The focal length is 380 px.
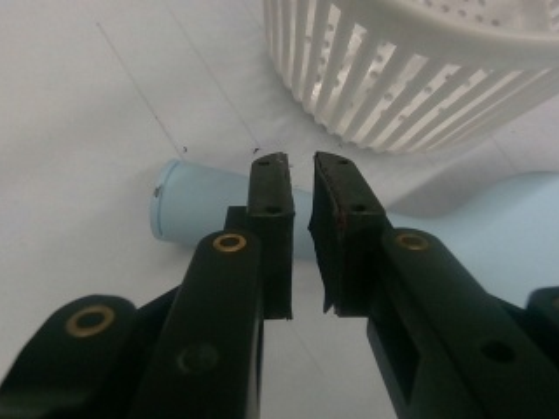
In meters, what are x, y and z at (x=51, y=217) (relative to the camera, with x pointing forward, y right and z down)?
(0.155, -0.093, 0.003)

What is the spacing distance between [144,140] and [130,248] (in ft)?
0.151

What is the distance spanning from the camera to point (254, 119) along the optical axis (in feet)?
0.541

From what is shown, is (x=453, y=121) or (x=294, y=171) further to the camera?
(x=294, y=171)

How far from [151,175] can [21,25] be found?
0.089 metres

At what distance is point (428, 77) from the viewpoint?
0.090 m

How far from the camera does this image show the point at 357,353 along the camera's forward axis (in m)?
0.154

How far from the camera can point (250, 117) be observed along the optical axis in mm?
165

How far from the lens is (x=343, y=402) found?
15.1 cm

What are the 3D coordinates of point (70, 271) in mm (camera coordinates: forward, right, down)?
(152, -84, 25)

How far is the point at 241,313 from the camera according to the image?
60mm

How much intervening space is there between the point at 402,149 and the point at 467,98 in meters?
0.052

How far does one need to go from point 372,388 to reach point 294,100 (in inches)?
4.94

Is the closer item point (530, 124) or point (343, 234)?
point (343, 234)

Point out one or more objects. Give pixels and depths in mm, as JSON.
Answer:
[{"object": "brush handle", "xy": [198, 205], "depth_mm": 128}, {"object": "basket", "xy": [434, 79], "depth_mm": 96}]

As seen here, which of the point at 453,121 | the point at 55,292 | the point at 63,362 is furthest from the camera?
the point at 55,292

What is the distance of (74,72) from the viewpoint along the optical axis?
163 mm

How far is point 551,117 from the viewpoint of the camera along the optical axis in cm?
17.3
